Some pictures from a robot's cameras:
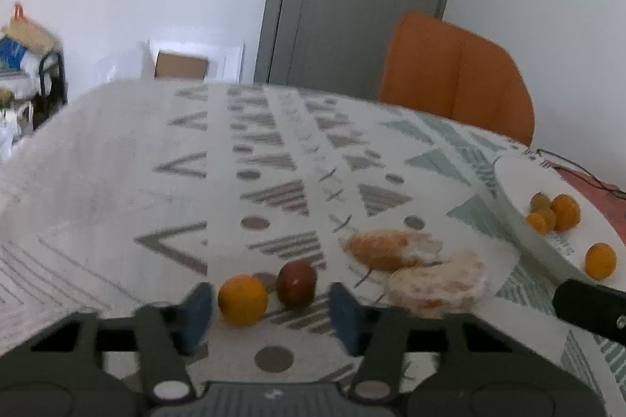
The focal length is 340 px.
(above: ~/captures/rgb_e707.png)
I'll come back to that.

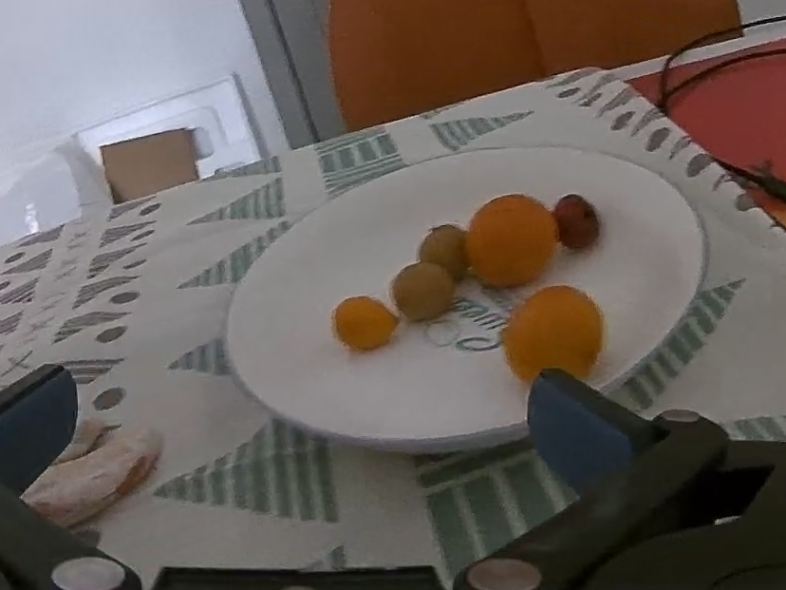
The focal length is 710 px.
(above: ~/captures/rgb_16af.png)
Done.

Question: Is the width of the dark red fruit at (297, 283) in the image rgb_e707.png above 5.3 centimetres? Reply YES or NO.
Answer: NO

